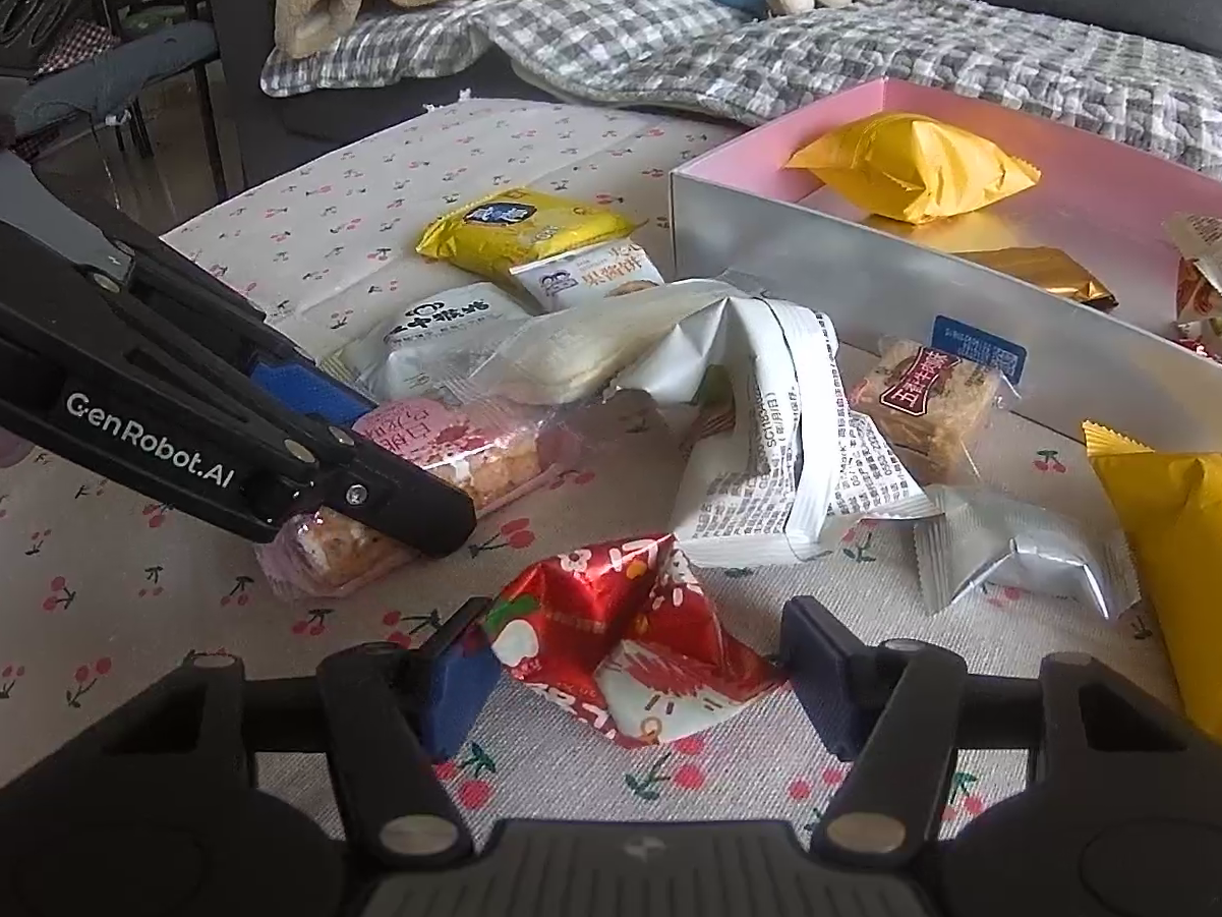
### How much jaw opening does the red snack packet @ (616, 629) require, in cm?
3.1

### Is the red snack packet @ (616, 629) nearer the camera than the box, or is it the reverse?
red snack packet

